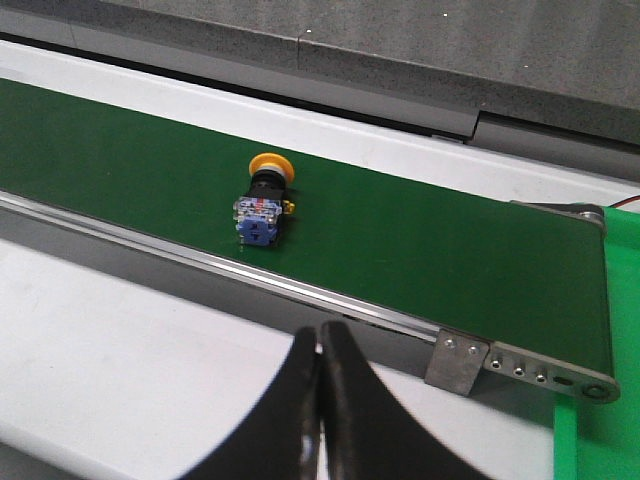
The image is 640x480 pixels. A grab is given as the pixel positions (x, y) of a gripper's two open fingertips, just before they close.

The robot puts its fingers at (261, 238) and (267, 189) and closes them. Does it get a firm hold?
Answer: No

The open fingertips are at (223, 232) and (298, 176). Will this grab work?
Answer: Yes

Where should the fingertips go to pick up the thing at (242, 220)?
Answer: [[227, 235], [297, 176]]

